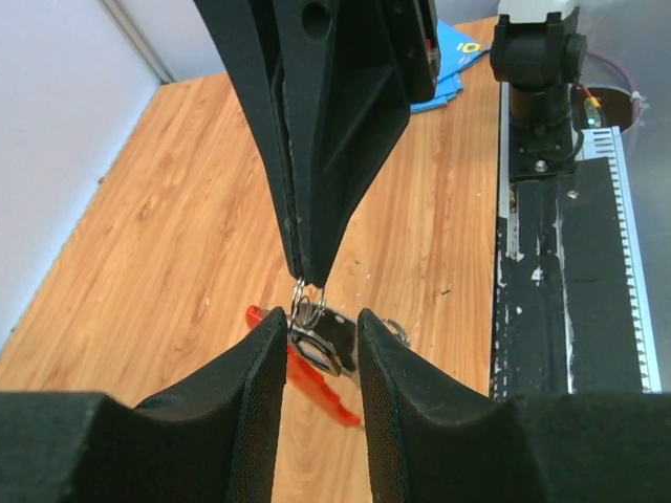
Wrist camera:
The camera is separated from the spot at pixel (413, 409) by 6.9 centimeters.
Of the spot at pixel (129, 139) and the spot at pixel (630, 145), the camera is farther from the spot at pixel (129, 139).
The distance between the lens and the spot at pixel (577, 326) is 42.3 centimeters.
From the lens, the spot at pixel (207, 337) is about 55.9 centimeters away.
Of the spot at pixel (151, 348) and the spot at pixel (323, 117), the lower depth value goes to the spot at pixel (323, 117).
